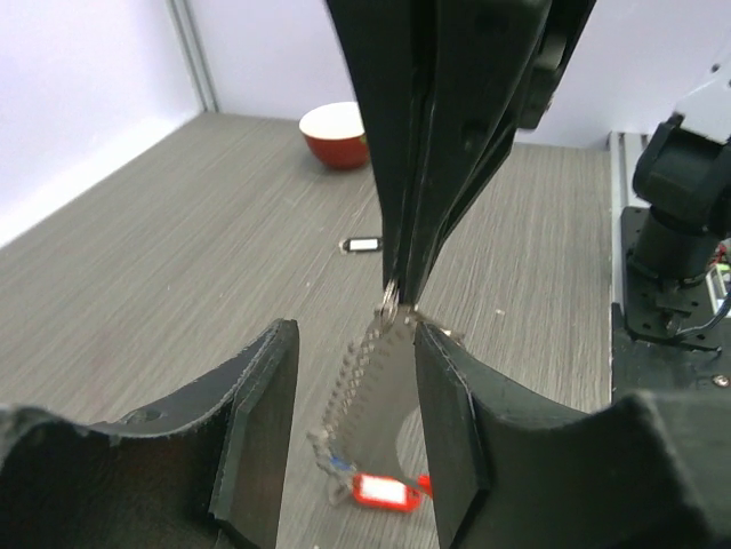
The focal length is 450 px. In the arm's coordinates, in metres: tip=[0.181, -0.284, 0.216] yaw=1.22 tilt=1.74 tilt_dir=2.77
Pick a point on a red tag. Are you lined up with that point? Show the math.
Red tag: pixel (382, 494)
Spot straight below the gripper: below the picture
Gap right in the picture ≈ -0.004 m
Gap up in the picture ≈ 0.028 m
Picture right, in the arm's axes = (cos(yaw), sin(yaw)) = (cos(1.22), sin(1.22)) = (0.344, 0.939)
Picture up, in the arm's axes = (-sin(yaw), cos(yaw)) = (-0.939, 0.344)
Move = gap right × picture right + gap up × picture up = -0.004 × (0.344, 0.939) + 0.028 × (-0.939, 0.344) = (-0.028, 0.006) m
New position = tip + move = (0.181, -0.284) + (-0.028, 0.006) = (0.153, -0.278) m
Distance to move = √((-0.028)² + 0.006²) = 0.029 m
Lined up (within 0.02 m)? 0.029 ≥ 0.02, so no
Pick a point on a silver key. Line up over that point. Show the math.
Silver key: pixel (386, 383)
Spot straight below the gripper: below the picture
Gap right in the picture ≈ 0.006 m
Gap up in the picture ≈ 0.020 m
Picture right, in the arm's axes = (cos(yaw), sin(yaw)) = (cos(1.22), sin(1.22)) = (0.344, 0.939)
Picture up, in the arm's axes = (-sin(yaw), cos(yaw)) = (-0.939, 0.344)
Move = gap right × picture right + gap up × picture up = 0.006 × (0.344, 0.939) + 0.020 × (-0.939, 0.344) = (-0.017, 0.013) m
New position = tip + move = (0.181, -0.284) + (-0.017, 0.013) = (0.164, -0.271) m
Distance to move = √((-0.017)² + 0.013²) = 0.021 m
Lined up already (within 0.02 m)? 0.021 ≥ 0.02, so no
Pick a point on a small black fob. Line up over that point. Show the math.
Small black fob: pixel (362, 244)
Spot straight below the gripper: below the picture
Gap right in the picture ≈ -0.015 m
Gap up in the picture ≈ 0.305 m
Picture right, in the arm's axes = (cos(yaw), sin(yaw)) = (cos(1.22), sin(1.22)) = (0.344, 0.939)
Picture up, in the arm's axes = (-sin(yaw), cos(yaw)) = (-0.939, 0.344)
Move = gap right × picture right + gap up × picture up = -0.015 × (0.344, 0.939) + 0.305 × (-0.939, 0.344) = (-0.292, 0.091) m
New position = tip + move = (0.181, -0.284) + (-0.292, 0.091) = (-0.111, -0.193) m
Distance to move = √((-0.292)² + 0.091²) = 0.306 m
Lined up already (within 0.02 m)? 0.306 ≥ 0.02, so no
